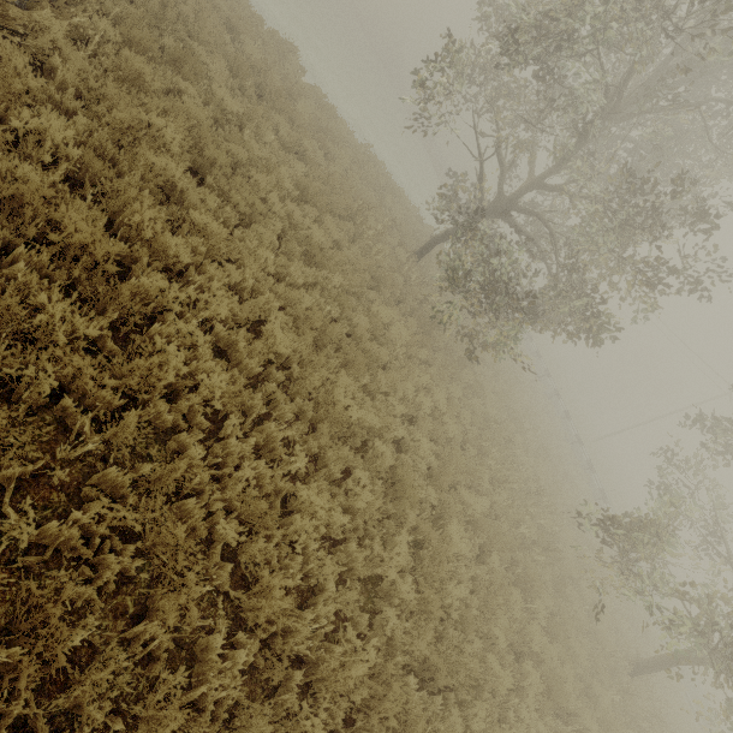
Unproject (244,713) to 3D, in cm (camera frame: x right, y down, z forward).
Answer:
(-113, 322, 353)

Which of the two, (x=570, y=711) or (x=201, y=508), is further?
(x=570, y=711)

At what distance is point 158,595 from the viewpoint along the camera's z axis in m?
3.39

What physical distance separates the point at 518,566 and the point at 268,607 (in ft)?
26.9

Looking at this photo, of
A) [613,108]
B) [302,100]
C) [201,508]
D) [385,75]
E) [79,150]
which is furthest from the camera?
[385,75]

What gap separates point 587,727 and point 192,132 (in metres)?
14.5

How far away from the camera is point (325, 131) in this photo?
14.3 metres

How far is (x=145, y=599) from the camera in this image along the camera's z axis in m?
3.46

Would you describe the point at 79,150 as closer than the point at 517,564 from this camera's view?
Yes

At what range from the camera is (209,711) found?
3.26m

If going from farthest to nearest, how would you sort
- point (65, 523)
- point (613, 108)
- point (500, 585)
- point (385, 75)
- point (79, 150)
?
1. point (385, 75)
2. point (613, 108)
3. point (500, 585)
4. point (79, 150)
5. point (65, 523)

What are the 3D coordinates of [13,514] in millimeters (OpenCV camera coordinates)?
(-2589, 1091, 2836)

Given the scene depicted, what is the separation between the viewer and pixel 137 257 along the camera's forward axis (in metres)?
4.99

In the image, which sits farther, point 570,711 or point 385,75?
point 385,75

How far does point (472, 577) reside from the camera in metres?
8.00

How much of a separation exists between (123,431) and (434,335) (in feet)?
33.4

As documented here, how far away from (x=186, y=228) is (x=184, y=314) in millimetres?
1381

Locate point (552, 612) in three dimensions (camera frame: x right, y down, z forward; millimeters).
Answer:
(5167, 6826, 10520)

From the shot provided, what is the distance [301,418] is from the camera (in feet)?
20.5

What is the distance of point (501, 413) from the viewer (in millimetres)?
15548

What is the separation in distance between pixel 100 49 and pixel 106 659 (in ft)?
27.7
